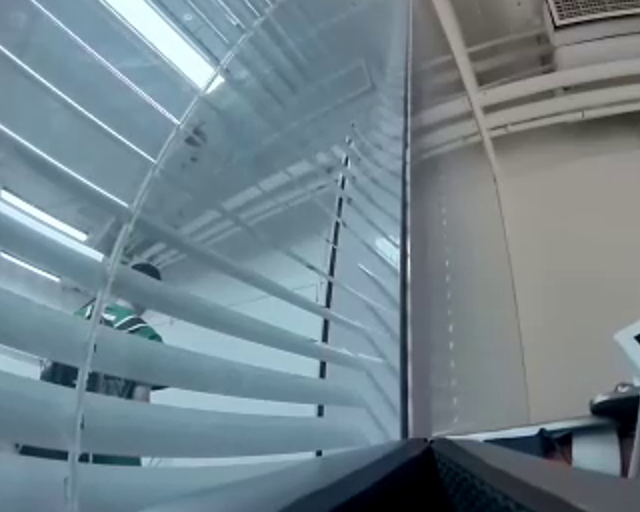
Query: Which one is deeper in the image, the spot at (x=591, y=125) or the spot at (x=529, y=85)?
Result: the spot at (x=591, y=125)
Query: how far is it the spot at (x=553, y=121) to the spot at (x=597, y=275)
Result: roughly 1.0 metres
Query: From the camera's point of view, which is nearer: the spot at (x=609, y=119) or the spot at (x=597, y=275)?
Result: the spot at (x=597, y=275)
